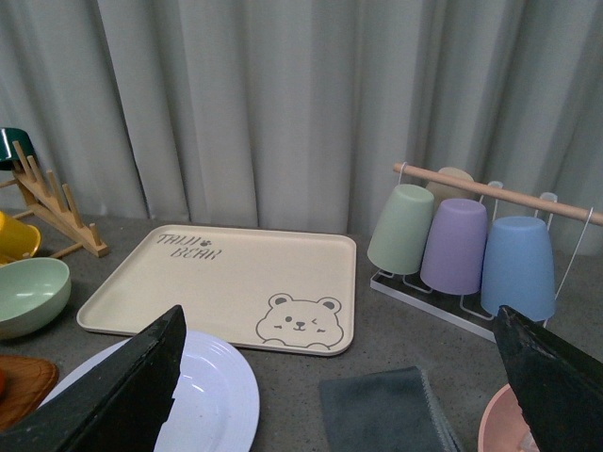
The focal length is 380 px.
please estimate depth for the spot at (136, 161)
Give it in inches. Number only. 28.0
How far does the spot at (342, 24) lie from the point of view of this shot (inches)? Number only. 21.5
Am I right that the spot at (53, 242) is closer to the camera than the spot at (90, 330), or not? No
Distance of the spot at (265, 399) from the lens (inches)? Number only. 16.2
